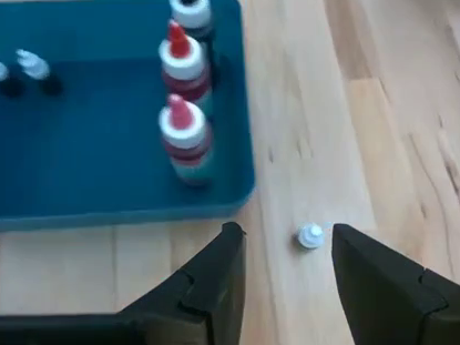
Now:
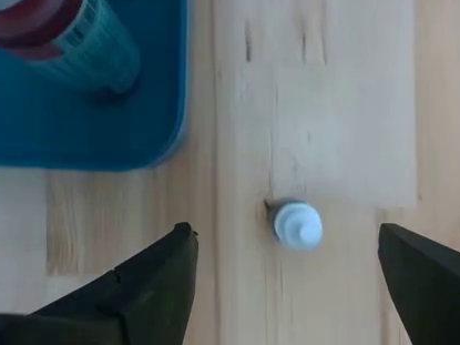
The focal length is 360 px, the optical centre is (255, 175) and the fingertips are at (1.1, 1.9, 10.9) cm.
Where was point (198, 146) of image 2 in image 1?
[252, 207]
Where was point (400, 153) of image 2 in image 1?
[361, 200]
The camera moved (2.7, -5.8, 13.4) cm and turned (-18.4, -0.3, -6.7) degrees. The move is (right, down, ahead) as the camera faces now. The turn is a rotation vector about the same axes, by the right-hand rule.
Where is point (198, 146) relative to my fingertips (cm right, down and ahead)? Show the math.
Match in image 1: (252, 207)
Lens distortion: small
With the camera's turn undone = (252, 207) rotated by (18.4, 0.3, 6.7) degrees = (257, 90)
Shift in x = 257 − 198 = 59 px
Pixels from centre = 257 − 255 = 2 px
Depth = (focal length × move right − pixels from centre × move ahead) / shift = (360 × 2.7 − 2 × 13.4) / 59 = (972 − 26.8) / 59 = 945.2 / 59 = 16.0 cm
Right of the camera = (x − centre x) × depth / focal length = (198 − 255) × 16.0 / 360 = -2.5 cm
Down from the camera = (y − centre y) × depth / focal length = (146 − 175) × 16.0 / 360 = -1.3 cm
From the fingertips = (right, down, depth) − fingertips = (-2.5, -1.3, 16.0) − (1.1, 1.9, 10.9) = (-3.6, -3.2, 5.1) cm
Would the fingertips close on that exact spot? no
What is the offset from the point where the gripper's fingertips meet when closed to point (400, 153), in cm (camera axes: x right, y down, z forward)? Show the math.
Match in image 1: (361, 200)
Lens distortion: small
With the camera's turn undone = (361, 200) rotated by (18.4, 0.3, 6.7) degrees = (369, 96)
Shift in y = 96 − 153 = -57 px
Pixels from centre = 96 − 175 = -79 px
Depth = (focal length × move down − pixels from centre × move ahead) / shift = (360 × (-5.8) − (-79) × 13.4) / (-57) = (-2088 − (-1058.6)) / (-57) = -1029.4 / (-57) = 18.1 cm
Right of the camera = (x − centre x) × depth / focal length = (400 − 255) × 18.1 / 360 = 7.3 cm
Down from the camera = (y − centre y) × depth / focal length = (153 − 175) × 18.1 / 360 = -1.1 cm
From the fingertips = (right, down, depth) − fingertips = (7.3, -1.1, 18.1) − (1.1, 1.9, 10.9) = (6.2, -3.0, 7.2) cm
Would the fingertips close on that exact spot? no
